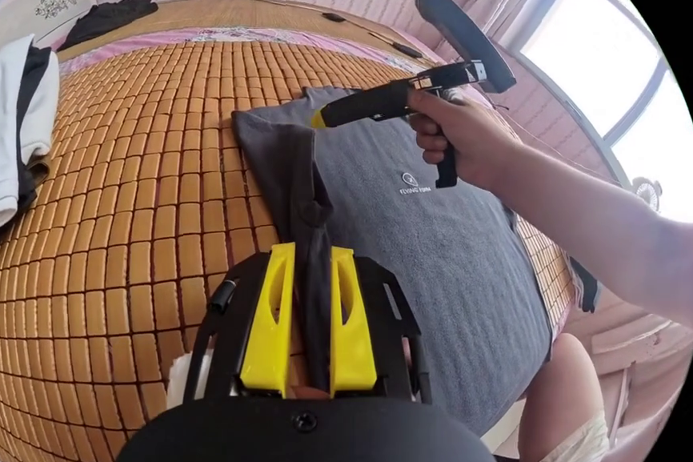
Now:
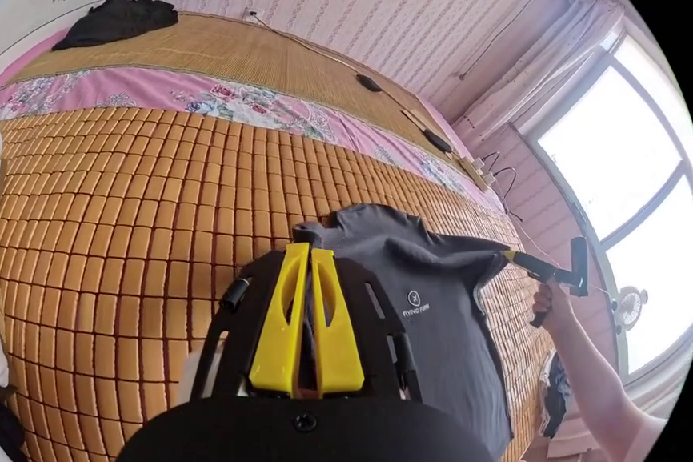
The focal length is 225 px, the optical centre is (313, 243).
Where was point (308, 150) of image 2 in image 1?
[274, 46]
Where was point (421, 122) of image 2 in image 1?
[389, 39]
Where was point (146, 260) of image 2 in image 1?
[162, 91]
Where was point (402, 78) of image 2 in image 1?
[373, 14]
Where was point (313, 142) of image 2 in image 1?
[278, 44]
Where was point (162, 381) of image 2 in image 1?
[163, 132]
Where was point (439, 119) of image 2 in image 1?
[413, 40]
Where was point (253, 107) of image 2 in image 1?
[230, 35]
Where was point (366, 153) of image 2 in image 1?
[325, 48]
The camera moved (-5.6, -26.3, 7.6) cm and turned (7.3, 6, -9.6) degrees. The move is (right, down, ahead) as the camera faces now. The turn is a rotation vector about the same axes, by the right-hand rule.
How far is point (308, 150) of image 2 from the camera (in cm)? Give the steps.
Match in image 1: (274, 46)
Lens distortion: too large to triangulate
Depth by eye ≈ 39.4 cm
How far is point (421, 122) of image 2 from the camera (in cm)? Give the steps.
Match in image 1: (389, 39)
Lens distortion: too large to triangulate
Depth by eye ≈ 87.0 cm
